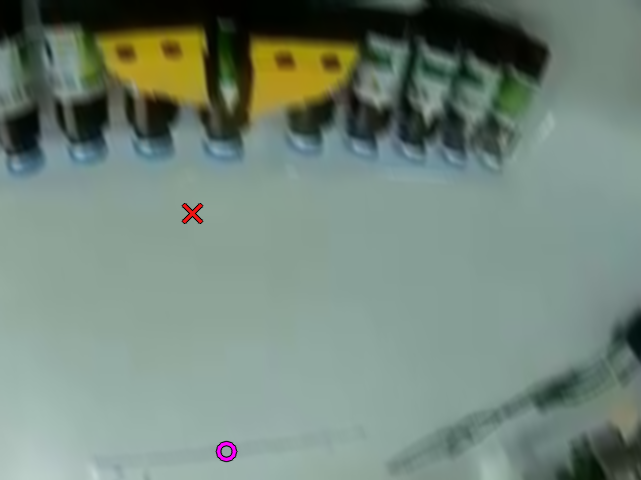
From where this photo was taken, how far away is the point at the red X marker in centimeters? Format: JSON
{"answer_cm": 20}
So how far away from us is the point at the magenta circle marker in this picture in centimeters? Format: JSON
{"answer_cm": 39}
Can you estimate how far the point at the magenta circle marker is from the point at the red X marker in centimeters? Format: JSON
{"answer_cm": 30}
